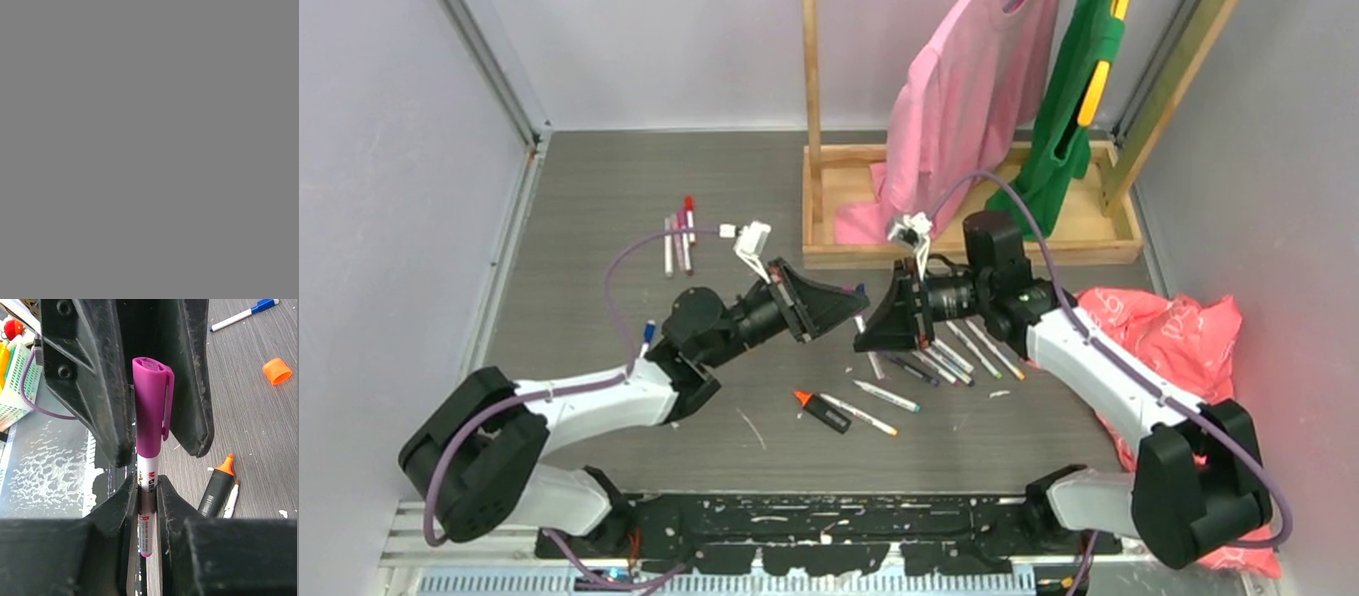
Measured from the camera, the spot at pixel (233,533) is 3.2 centimeters away.
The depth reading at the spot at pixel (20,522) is 3.4 centimeters.
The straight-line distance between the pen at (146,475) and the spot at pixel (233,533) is 8.3 centimeters.
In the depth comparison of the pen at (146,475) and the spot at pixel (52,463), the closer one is the pen at (146,475).
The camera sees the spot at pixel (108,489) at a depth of 43.7 centimeters.
